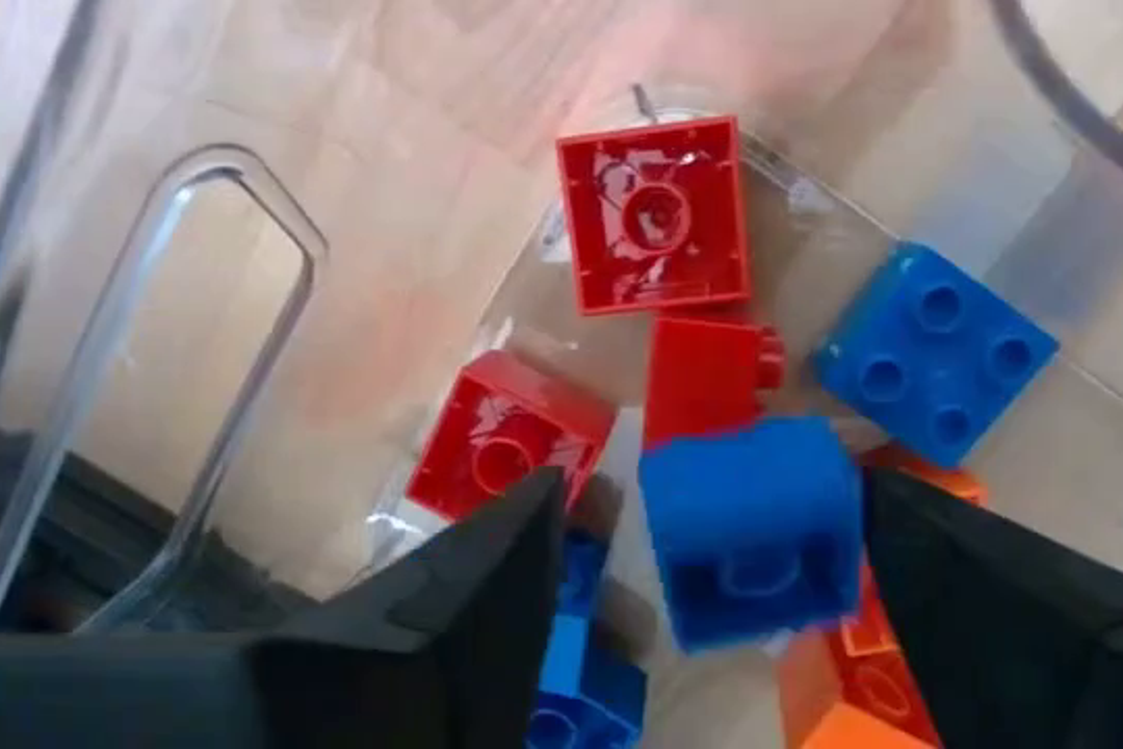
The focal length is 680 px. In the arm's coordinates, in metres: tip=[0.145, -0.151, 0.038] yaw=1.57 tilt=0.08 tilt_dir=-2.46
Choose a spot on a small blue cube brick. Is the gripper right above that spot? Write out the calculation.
Small blue cube brick: at (749, 527)
Spot straight below the gripper: (706, 498)
Offset right in the image ~ 0.006 m
Offset up in the image ~ 0.001 m
Image right, in the arm's axes = (cos(yaw), sin(yaw)) = (cos(1.57), sin(1.57)) = (0.001, 1.000)
Image up, in the arm's axes = (-sin(yaw), cos(yaw)) = (-1.000, 0.001)
Move = offset right * image right + offset up * image up = 0.006 * (0.001, 1.000) + 0.001 * (-1.000, 0.001) = (-0.001, 0.006) m
New position = tip + move = (0.145, -0.151) + (-0.001, 0.006) = (0.144, -0.145) m
Length of the move = sqrt((-0.001)**2 + 0.006**2) = 0.006 m
Lined up (within 0.02 m)? 0.006 < 0.02, so yes
